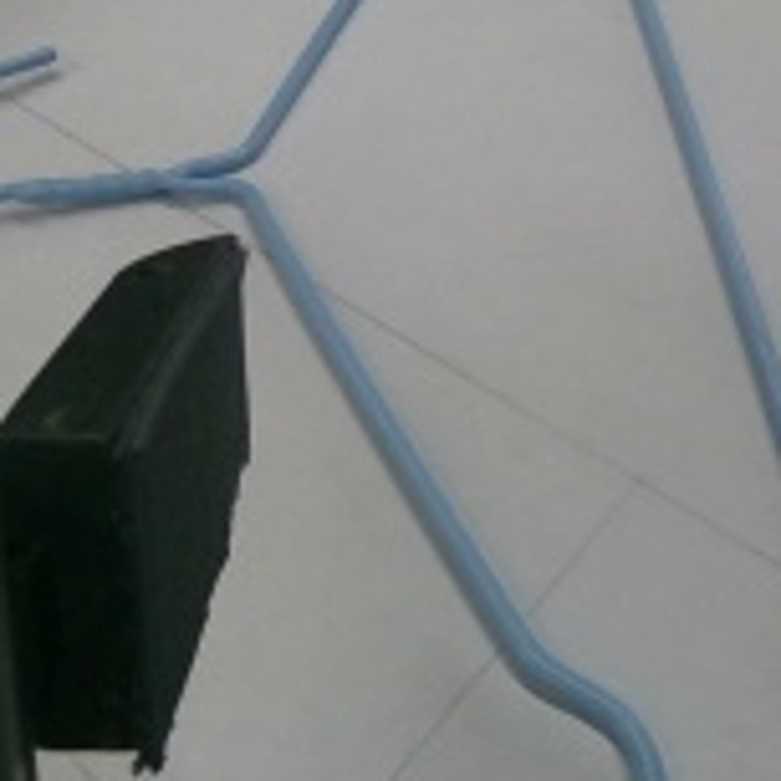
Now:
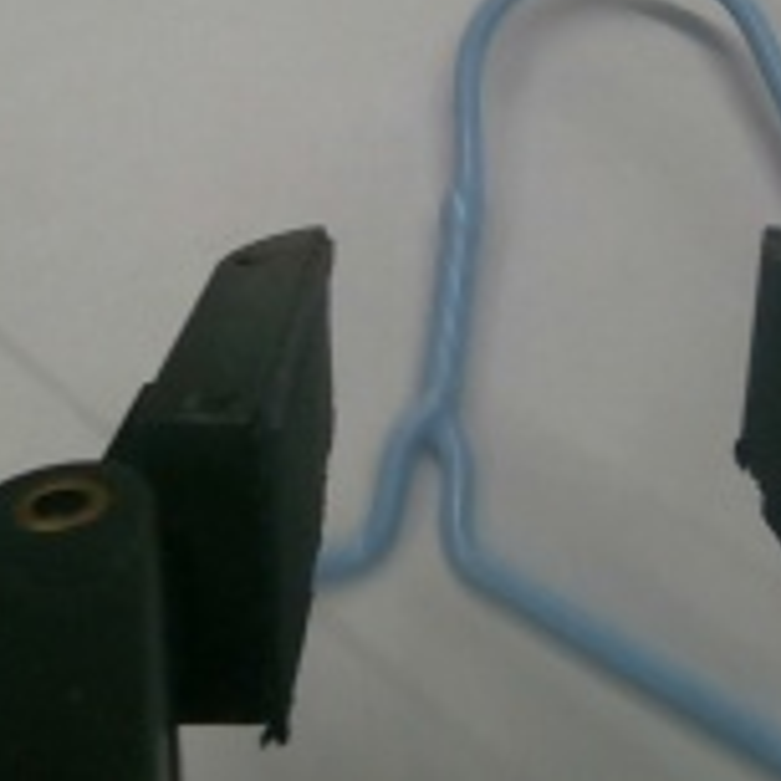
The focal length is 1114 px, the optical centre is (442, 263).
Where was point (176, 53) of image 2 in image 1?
[332, 66]
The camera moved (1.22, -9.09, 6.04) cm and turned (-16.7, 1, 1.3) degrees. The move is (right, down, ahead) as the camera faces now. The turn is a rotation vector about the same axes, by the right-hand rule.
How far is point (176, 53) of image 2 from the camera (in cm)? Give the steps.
Same point in image 1: (332, 66)
Lens distortion: small
Without the rotation = (332, 66) rotated by (16.7, -1, -1.3) degrees = (291, -296)
Parallax in y = -296 - 53 = -349 px
Pixels from centre = -296 - 263 = -559 px
Depth = (focal length * move down - pixels from centre * move ahead) / parallax = (1114 * (-9.09) - (-559) * 6.04) / (-349) = (-10126.26 - (-3376.36)) / (-349) = -6749.9 / (-349) = 19.3 cm
